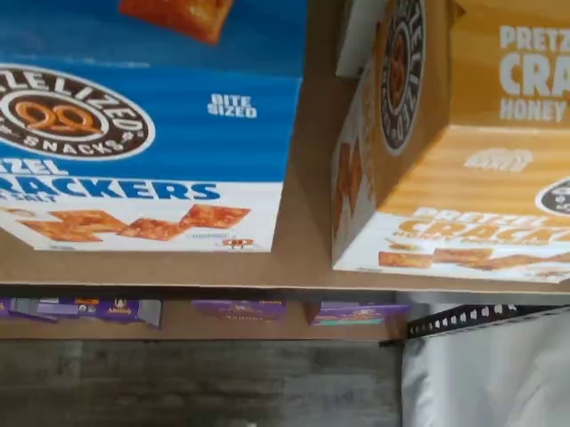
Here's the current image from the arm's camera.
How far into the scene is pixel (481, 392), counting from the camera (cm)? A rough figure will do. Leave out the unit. 94
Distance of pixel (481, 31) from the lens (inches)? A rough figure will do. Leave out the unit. 5
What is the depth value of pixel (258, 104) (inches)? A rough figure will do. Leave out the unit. 6
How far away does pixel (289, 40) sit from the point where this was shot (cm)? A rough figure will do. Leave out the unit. 13
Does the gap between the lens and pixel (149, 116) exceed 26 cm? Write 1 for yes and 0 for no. 0
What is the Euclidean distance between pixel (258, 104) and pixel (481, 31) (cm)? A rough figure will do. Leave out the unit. 6
